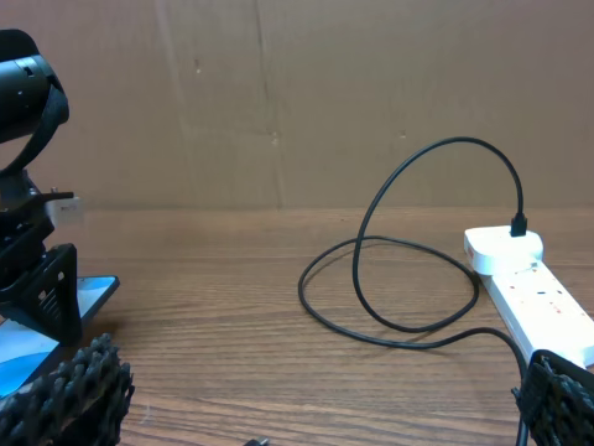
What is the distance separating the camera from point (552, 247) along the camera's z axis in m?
0.459

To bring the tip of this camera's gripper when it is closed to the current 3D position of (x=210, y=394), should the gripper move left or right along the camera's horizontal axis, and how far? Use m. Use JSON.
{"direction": "left", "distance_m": 0.076}

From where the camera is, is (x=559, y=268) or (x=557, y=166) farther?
(x=557, y=166)

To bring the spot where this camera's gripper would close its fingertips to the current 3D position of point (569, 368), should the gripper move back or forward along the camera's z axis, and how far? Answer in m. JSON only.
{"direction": "back", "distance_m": 0.018}

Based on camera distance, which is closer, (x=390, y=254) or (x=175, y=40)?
(x=390, y=254)

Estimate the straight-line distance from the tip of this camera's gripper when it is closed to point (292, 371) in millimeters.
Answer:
261

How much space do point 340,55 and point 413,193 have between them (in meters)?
0.226

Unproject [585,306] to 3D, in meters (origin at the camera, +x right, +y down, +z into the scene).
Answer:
(0.277, 0.080, 0.360)

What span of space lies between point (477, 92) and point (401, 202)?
188 mm

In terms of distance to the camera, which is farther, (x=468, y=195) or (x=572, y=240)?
(x=468, y=195)

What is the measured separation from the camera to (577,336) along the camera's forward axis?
0.971 feet

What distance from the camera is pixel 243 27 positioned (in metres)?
0.553

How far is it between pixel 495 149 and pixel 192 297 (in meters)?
0.417

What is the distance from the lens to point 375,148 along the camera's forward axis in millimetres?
583

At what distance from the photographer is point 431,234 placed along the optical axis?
0.519 meters

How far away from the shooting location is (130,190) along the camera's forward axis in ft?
2.334

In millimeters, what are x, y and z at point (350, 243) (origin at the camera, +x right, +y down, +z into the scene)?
(72, 27, 524)

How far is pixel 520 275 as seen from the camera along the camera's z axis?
37.1 cm

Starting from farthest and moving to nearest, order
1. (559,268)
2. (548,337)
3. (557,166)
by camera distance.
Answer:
(557,166)
(559,268)
(548,337)

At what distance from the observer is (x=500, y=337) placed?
340 millimetres

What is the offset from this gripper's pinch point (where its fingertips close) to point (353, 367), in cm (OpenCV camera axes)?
(4.0, 8.6, 23.9)

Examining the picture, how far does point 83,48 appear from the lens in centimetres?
62.0

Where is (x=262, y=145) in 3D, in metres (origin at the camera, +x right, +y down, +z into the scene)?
(-0.050, -0.118, 0.621)

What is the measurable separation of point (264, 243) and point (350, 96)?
0.238 meters

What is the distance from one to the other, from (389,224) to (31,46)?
43.1cm

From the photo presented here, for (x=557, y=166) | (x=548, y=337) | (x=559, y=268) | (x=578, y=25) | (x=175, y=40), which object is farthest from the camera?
(x=175, y=40)

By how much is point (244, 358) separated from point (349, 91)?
381 mm
